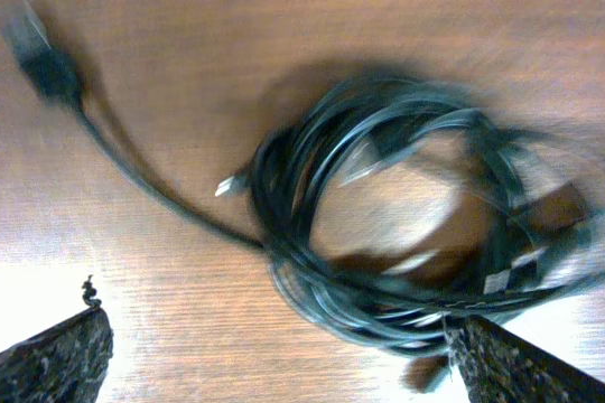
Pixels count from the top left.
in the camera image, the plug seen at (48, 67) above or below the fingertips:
above
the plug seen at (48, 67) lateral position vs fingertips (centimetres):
8.0 to the left
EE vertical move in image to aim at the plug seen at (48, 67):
up
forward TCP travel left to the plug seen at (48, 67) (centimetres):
5.6
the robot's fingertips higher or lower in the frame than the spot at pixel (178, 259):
lower
